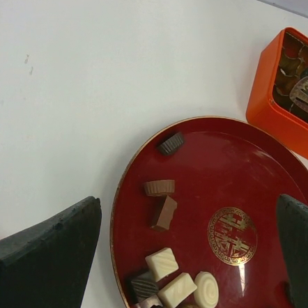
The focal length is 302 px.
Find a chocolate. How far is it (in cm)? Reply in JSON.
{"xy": [161, 264], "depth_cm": 30.1}
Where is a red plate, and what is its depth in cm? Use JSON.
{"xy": [219, 163], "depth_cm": 39.5}
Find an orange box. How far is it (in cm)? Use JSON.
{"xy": [292, 132], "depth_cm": 43.4}
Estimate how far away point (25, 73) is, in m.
0.334
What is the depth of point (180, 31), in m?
0.463
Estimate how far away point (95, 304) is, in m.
0.277
